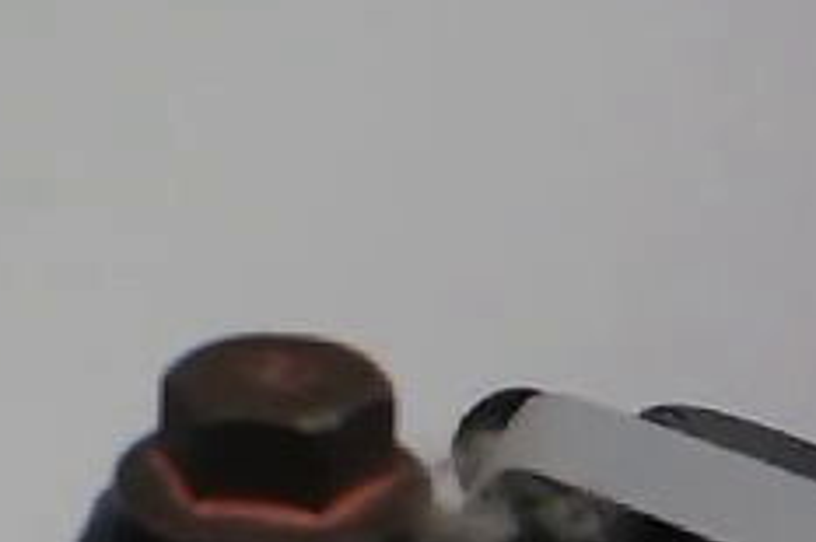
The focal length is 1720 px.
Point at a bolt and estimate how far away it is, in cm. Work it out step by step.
Pixel: (274, 417)
Opposite edges: (162, 423), (393, 423)
Apparent size = 393 - 162 = 231 px
Actual size ≈ 1.5 cm
Distance from the camera = focal length * actual size / apparent size = 1720 * 1.5 / 231 = 11.2 cm
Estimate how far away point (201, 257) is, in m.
0.71
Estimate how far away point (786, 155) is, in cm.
63.3
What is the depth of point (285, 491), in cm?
10.6
